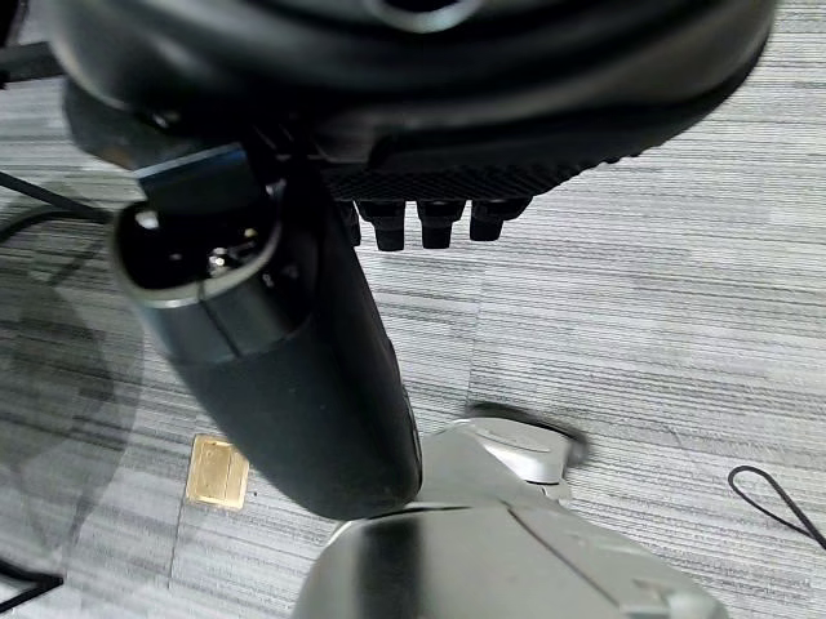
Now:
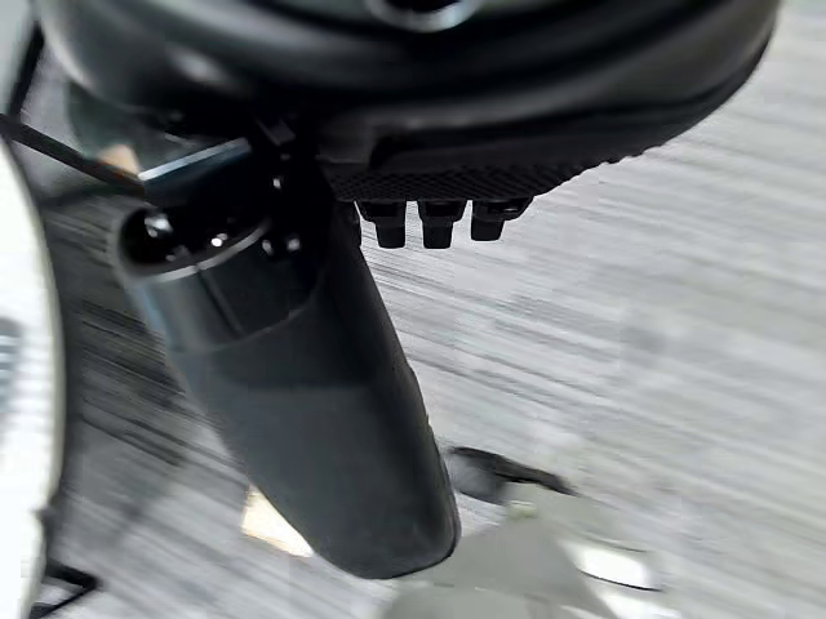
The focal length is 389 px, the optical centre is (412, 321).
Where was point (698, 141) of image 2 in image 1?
hidden
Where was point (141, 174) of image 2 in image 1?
on the gripper
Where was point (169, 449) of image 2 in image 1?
[113, 437]
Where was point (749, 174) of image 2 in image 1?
hidden
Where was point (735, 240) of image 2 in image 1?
hidden
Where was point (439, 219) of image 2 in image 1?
on the gripper
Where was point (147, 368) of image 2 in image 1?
[85, 366]
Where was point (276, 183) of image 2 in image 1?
on the gripper
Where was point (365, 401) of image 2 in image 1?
on the gripper
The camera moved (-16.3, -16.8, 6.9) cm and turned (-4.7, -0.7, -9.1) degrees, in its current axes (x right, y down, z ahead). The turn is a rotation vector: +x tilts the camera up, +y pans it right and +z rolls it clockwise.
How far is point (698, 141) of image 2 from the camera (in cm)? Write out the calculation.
Match in image 1: hidden, so can't triangulate
Depth by eye ≈ 59.1 cm
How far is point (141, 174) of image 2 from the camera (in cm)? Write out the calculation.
Match in image 1: it moves with the camera, so can't triangulate
Depth by eye ≈ 4.8 cm
